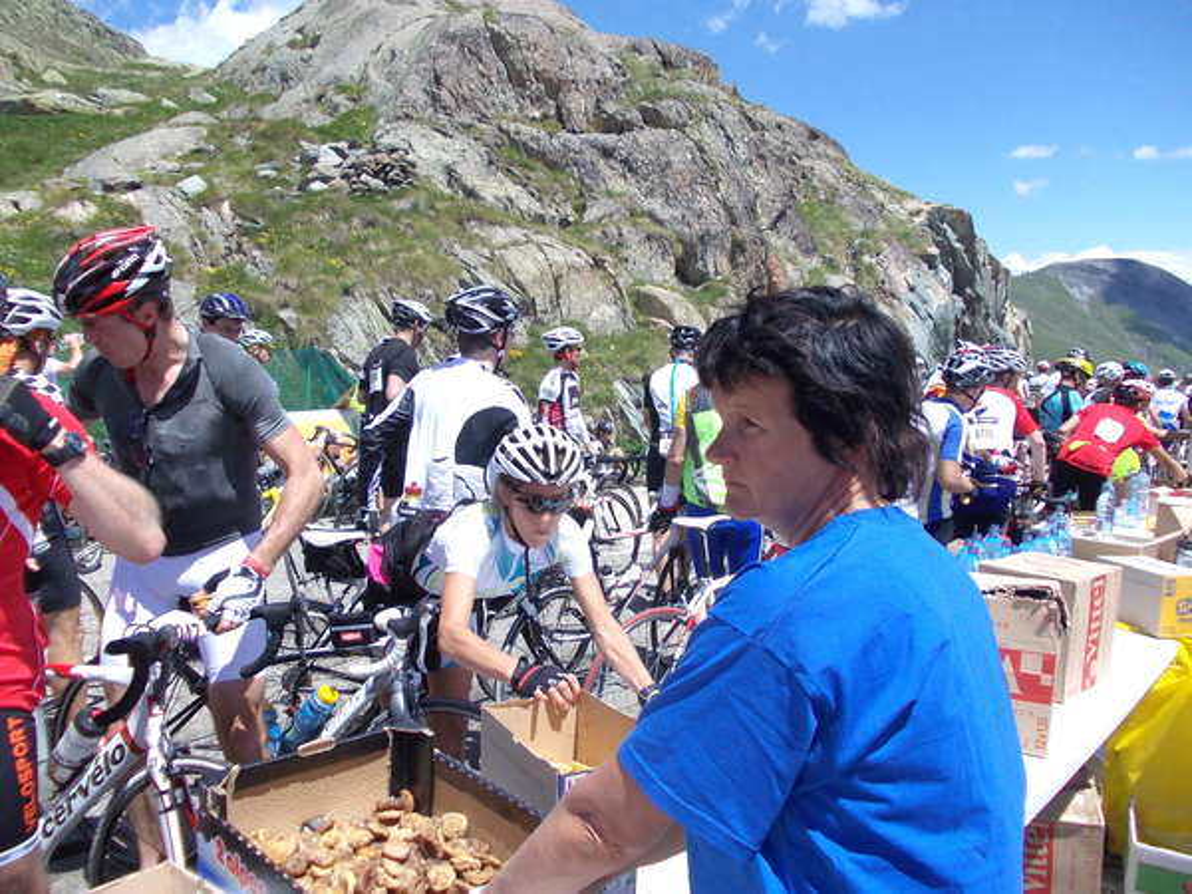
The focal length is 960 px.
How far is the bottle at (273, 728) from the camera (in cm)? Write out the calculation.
Edges: (270, 706), (276, 756)
Physical size ≈ 14.9 cm
Apparent size = √((276 − 270)² + (756 − 706)²) = 50 px
Depth = focal length × physical size / apparent size = 960 × 14.9 / 50 = 286.1 cm
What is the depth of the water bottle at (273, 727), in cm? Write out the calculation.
Edges: (270, 705), (276, 756)
Physical size ≈ 15.4 cm
Apparent size = √((276 − 270)² + (756 − 705)²) = 51 px
Depth = focal length × physical size / apparent size = 960 × 15.4 / 51 = 289.9 cm
